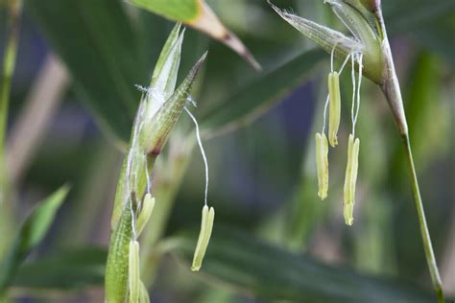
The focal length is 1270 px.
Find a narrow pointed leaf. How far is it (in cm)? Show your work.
Pixel: (260, 95)
Endpoints: (203, 133), (323, 53)
Size in the image = sqrt((323 - 203)^2 + (133 - 53)^2) = 144 px
True size: about 1.5 cm
Depth = focal length * true size / size in the image = 1270 * 1.5 / 144 = 13.2 cm
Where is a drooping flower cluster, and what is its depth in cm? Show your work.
Pixel: (333, 137)
Endpoints: (347, 223), (348, 55)
Size in the image = sqrt((348 - 347)^2 + (223 - 55)^2) = 168 px
True size: about 1.2 cm
Depth = focal length * true size / size in the image = 1270 * 1.2 / 168 = 9.1 cm
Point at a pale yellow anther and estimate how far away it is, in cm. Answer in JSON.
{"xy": [350, 179], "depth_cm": 9.3}
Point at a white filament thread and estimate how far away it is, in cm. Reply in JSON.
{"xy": [202, 152], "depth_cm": 9.4}
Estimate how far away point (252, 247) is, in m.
0.13
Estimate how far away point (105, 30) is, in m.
0.14
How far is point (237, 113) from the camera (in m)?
0.13
